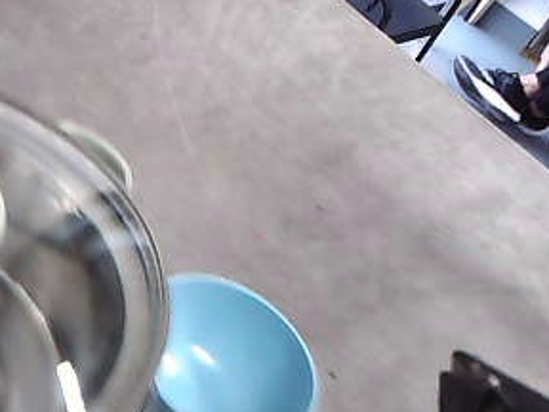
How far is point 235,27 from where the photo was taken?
0.936 metres

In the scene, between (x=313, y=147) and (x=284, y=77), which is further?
(x=284, y=77)

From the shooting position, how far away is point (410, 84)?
1018 mm

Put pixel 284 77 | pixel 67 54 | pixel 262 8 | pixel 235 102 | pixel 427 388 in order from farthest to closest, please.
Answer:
pixel 262 8
pixel 284 77
pixel 235 102
pixel 67 54
pixel 427 388

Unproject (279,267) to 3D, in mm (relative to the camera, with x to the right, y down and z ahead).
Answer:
(4, 49, 680)

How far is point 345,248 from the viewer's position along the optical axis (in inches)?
28.95

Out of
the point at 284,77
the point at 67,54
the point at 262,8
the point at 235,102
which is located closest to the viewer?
the point at 67,54

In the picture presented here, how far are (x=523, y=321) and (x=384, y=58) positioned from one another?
0.395m

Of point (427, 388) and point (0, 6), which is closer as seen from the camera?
point (427, 388)

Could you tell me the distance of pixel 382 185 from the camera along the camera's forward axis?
83.5 centimetres

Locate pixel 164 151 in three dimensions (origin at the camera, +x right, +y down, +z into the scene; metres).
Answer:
(-0.092, -0.046, 0.720)

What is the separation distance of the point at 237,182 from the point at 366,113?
243 mm

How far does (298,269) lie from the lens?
2.260 feet

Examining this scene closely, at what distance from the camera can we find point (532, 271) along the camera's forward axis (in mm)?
840

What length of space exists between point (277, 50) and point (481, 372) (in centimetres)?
83.9

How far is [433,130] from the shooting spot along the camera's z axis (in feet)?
3.160

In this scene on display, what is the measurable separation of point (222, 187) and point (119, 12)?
0.248 metres

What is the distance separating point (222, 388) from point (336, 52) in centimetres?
55.0

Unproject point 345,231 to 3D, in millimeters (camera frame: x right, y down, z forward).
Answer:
(61, 22, 753)

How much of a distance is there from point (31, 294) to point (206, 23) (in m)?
0.516

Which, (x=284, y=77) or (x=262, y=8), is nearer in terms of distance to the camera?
(x=284, y=77)

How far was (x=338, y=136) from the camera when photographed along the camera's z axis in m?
0.865

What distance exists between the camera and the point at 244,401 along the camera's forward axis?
1.774ft
